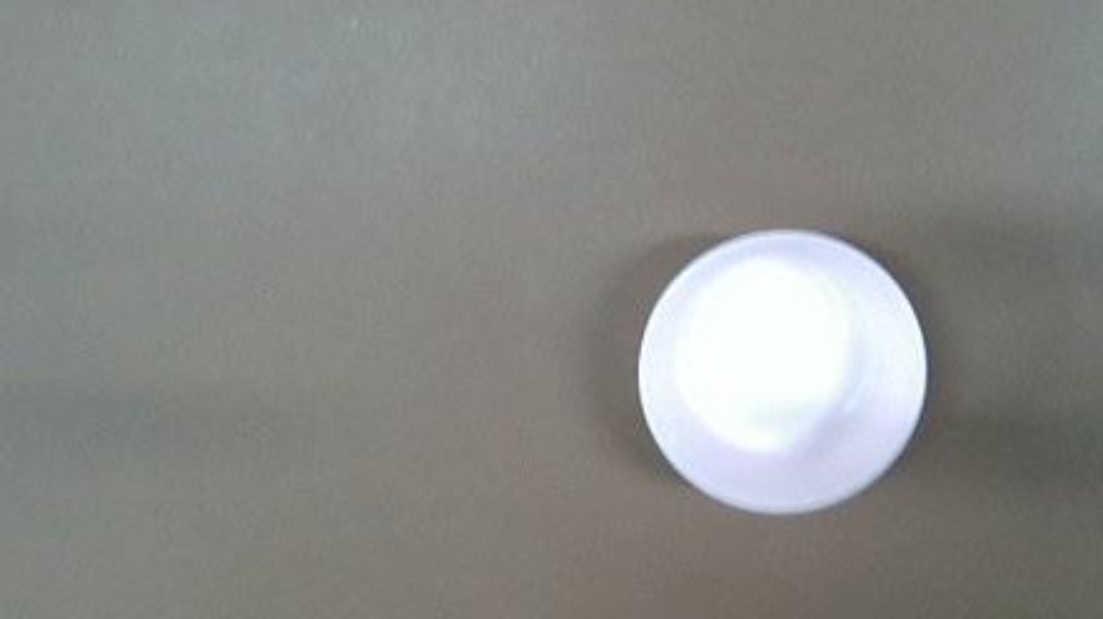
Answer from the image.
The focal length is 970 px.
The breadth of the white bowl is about 124 mm.
